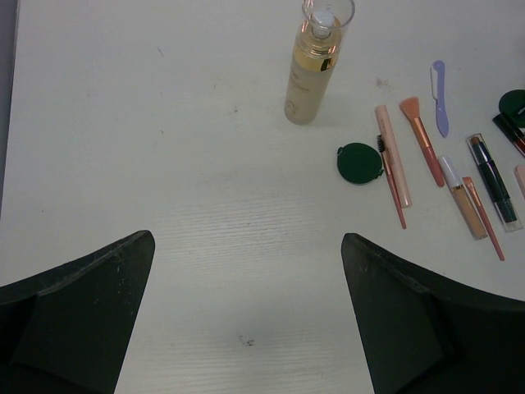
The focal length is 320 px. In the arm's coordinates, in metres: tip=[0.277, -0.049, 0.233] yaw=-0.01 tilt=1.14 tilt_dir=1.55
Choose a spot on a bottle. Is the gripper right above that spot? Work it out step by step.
Bottle: pixel (312, 74)
Spot straight below the gripper: (251, 266)
Offset right in the image ≈ 0.056 m
Offset up in the image ≈ 0.169 m
Image right, in the arm's axes = (cos(yaw), sin(yaw)) = (cos(-0.01), sin(-0.01)) = (1.000, -0.010)
Image up, in the arm's axes = (-sin(yaw), cos(yaw)) = (0.010, 1.000)
Move = offset right × image right + offset up × image up = 0.056 × (1.000, -0.010) + 0.169 × (0.010, 1.000) = (0.058, 0.168) m
Target = tip + move = (0.277, -0.049) + (0.058, 0.168) = (0.335, 0.119) m
Length of the move = √(0.058² + 0.168²) = 0.178 m
Lined up (within 0.02 m)? 0.178 ≥ 0.02, so no
